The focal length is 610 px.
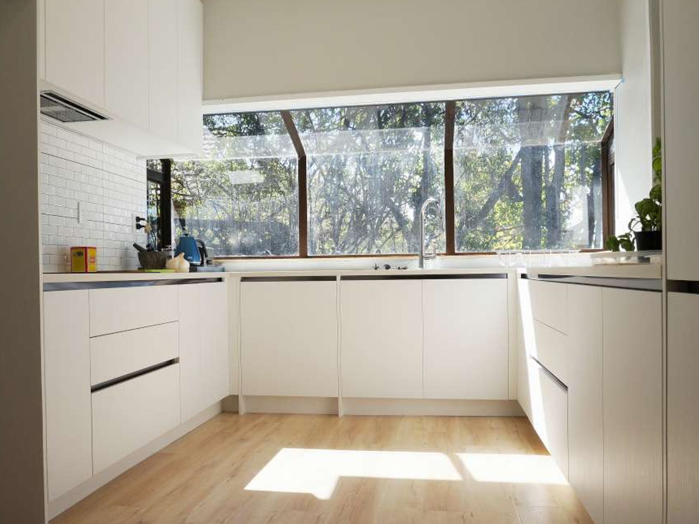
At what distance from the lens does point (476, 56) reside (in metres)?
3.91

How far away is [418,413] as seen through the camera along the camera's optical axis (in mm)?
3814

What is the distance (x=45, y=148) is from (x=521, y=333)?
8.85 feet

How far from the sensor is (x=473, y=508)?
2.29 metres

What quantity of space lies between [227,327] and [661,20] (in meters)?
3.07

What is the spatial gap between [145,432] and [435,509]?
4.49 feet

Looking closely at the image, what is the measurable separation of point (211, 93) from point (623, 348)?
3.35m

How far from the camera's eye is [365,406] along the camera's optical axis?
3848mm

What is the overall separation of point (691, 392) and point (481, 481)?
158 cm

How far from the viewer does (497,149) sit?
426 centimetres

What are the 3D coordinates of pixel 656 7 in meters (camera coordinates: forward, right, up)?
(2.62, 1.29, 1.07)

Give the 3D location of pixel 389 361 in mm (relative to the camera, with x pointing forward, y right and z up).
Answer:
(3770, 241, -609)

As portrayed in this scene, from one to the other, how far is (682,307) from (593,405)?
77 cm

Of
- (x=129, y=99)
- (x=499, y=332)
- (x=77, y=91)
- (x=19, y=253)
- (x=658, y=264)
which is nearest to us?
(x=658, y=264)

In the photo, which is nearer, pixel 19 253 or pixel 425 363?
pixel 19 253

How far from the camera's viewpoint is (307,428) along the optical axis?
3493 millimetres

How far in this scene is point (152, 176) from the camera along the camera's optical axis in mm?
4284

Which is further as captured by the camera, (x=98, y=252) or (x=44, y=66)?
(x=98, y=252)

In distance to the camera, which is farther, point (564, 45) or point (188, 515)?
point (564, 45)

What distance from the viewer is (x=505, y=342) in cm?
370

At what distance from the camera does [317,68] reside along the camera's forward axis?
13.3 feet

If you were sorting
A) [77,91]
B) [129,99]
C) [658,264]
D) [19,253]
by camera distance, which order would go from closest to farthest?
[658,264], [19,253], [77,91], [129,99]

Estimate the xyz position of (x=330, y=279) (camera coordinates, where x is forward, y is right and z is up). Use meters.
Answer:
(3.82, -0.12, -0.11)
